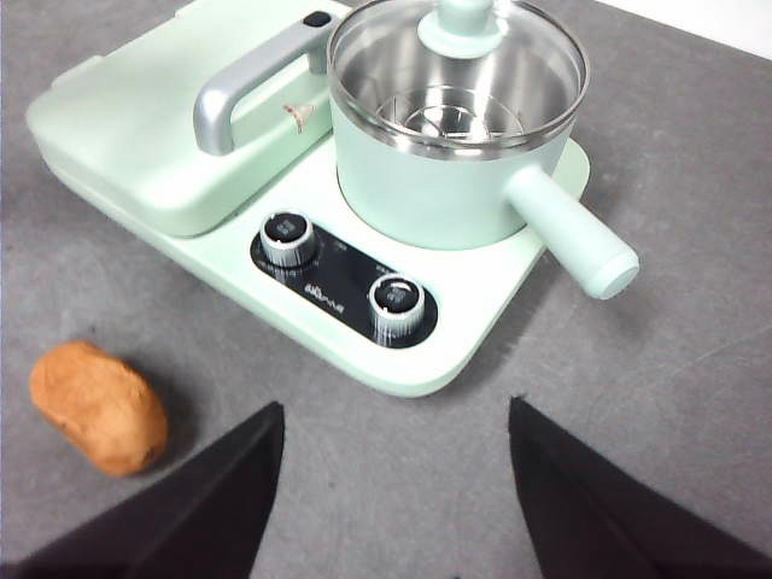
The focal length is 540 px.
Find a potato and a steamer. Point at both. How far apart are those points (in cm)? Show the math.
Potato: pixel (99, 408), depth ≈ 30.3 cm
Steamer: pixel (446, 181), depth ≈ 30.8 cm
Difference in the image plane ≈ 23.1 cm
Depth difference = 30.8 - 30.3 = 0.5 cm
Total distance = √(difference in the image plane² + depth difference²) = √(23.1² + 0.5²) = 23.1 cm
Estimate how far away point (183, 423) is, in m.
0.346
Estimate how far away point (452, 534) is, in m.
0.312
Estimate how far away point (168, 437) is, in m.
0.341
